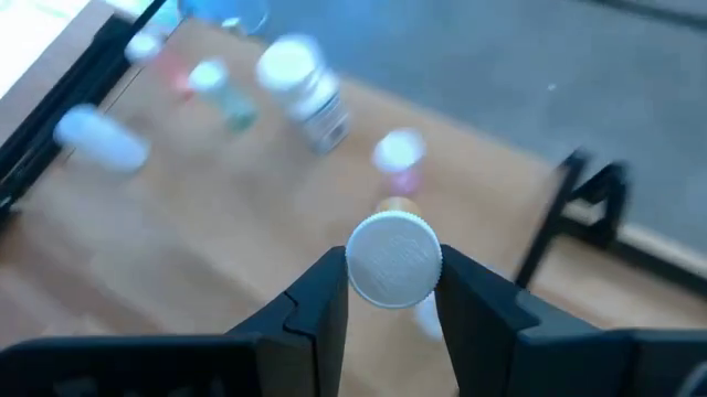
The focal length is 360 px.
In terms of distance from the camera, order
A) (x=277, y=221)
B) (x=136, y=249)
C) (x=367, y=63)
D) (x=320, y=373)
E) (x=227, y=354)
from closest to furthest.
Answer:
(x=227, y=354) → (x=320, y=373) → (x=277, y=221) → (x=136, y=249) → (x=367, y=63)

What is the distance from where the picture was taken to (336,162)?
0.301m

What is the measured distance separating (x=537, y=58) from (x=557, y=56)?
0.075m

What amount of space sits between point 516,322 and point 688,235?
1463mm

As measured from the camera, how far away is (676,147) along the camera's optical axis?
1.219m

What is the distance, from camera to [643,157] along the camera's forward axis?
1.224 metres

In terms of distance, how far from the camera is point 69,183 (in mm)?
521

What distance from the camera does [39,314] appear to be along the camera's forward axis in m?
0.459

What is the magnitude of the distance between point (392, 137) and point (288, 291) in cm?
16.8

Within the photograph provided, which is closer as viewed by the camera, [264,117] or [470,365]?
[470,365]

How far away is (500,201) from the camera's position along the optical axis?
0.876 ft

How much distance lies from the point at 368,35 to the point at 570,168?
1537 mm

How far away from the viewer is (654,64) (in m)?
1.331

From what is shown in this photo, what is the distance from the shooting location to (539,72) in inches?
54.96

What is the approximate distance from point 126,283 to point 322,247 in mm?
331

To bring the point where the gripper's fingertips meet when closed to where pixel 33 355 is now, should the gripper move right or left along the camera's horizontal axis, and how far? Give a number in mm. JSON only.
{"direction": "left", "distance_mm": 43}

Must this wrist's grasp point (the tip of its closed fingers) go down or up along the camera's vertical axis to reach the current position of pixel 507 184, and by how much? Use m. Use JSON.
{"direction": "up", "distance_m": 0.030}

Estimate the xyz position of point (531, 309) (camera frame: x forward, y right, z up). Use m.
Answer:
(0.066, 0.032, -0.020)

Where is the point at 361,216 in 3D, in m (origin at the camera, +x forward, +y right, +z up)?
(0.281, 0.000, -0.014)

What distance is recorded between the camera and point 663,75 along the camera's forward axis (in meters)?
1.313

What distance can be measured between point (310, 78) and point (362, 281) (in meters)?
0.172

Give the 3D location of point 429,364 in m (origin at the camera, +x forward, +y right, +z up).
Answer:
(0.238, 0.045, -0.110)

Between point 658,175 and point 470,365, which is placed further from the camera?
point 658,175

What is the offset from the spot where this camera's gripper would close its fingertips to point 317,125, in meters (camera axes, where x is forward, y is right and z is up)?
(0.155, -0.043, 0.073)

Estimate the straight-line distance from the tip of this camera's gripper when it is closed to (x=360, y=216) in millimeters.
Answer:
172

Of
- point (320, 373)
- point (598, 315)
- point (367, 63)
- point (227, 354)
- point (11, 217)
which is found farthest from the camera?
point (367, 63)

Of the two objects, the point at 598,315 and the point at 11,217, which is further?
the point at 11,217
